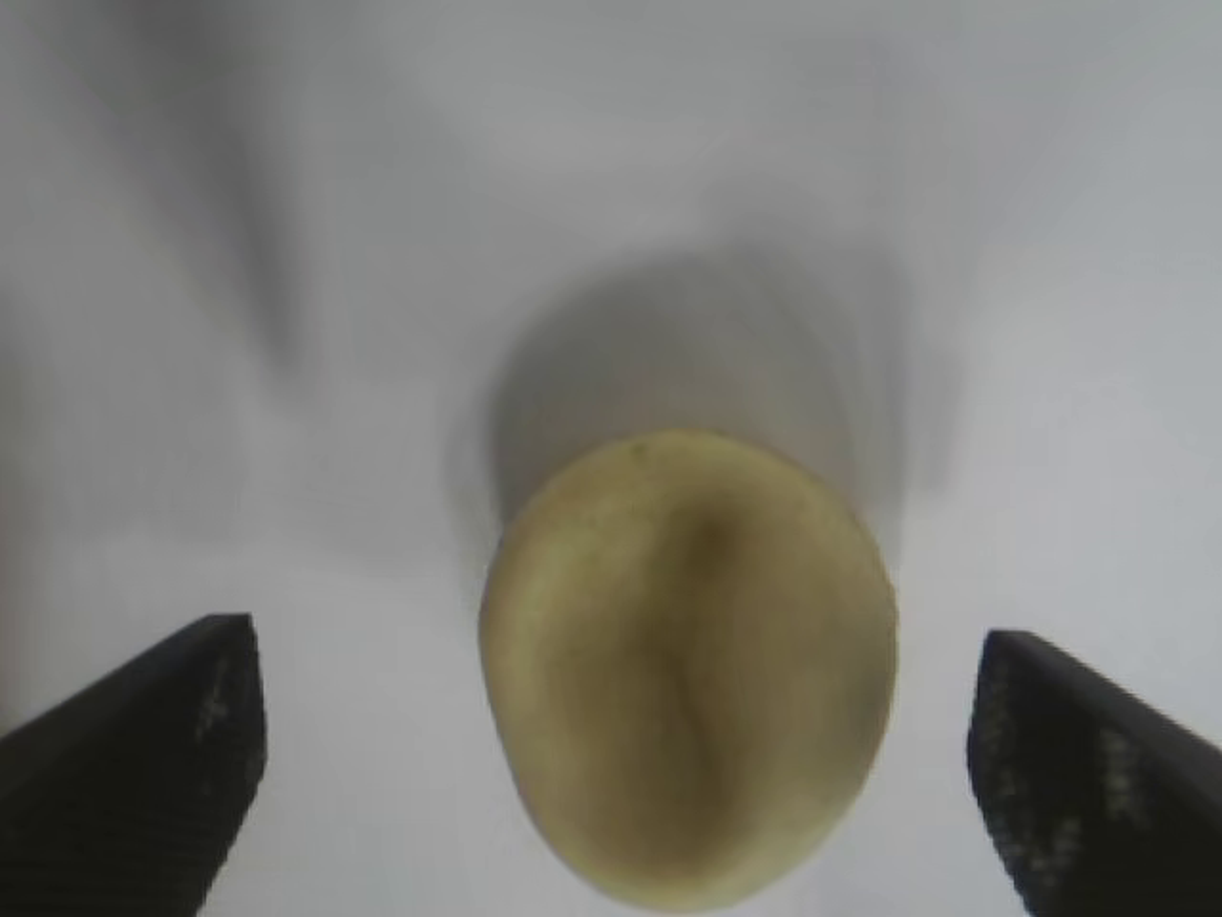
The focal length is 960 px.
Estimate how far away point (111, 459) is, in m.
0.155
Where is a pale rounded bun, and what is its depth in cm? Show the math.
Position in the image: (690, 616)
Endpoints: (500, 731), (892, 600)
Span in the image = √((892 − 500)² + (731 − 600)²) = 413 px
True span ≈ 5.7 cm
Depth = focal length × true span ÷ span in the image = 960 × 5.7 ÷ 413 = 13.2 cm
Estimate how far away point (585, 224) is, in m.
0.139
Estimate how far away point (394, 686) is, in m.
0.164
